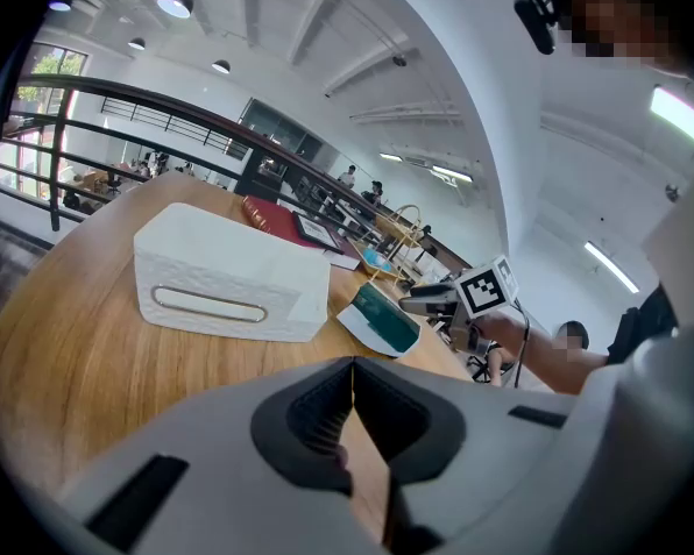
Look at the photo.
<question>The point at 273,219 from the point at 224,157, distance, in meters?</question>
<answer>5.11</answer>
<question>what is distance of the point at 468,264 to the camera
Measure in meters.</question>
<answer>3.90</answer>
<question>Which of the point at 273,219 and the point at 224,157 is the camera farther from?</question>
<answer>point at 224,157</answer>
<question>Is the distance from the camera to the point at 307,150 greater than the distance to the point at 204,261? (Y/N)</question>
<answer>Y</answer>
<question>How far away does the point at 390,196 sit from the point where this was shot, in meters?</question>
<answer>5.52</answer>
